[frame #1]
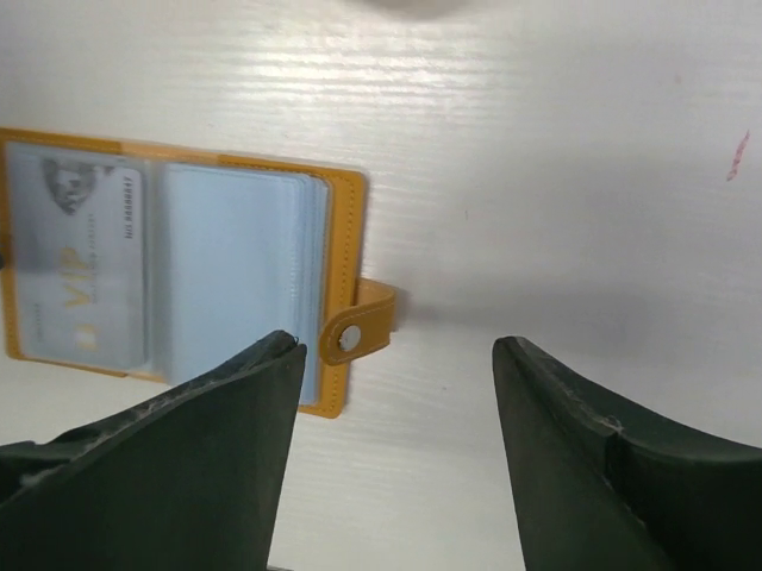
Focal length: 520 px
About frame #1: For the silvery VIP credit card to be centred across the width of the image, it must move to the right.
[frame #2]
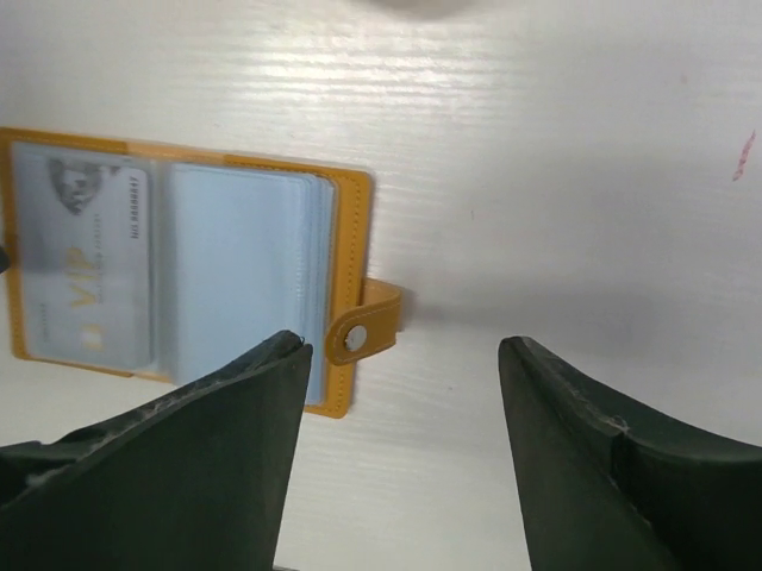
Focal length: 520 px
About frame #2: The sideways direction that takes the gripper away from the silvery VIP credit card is right.
